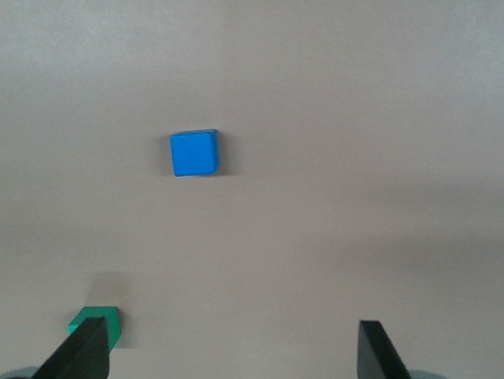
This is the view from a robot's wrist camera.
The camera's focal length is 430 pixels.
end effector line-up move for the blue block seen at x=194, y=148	7.0 centimetres left, then 5.1 centimetres up
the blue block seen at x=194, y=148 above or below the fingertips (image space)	above
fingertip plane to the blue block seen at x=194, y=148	35.3 centimetres
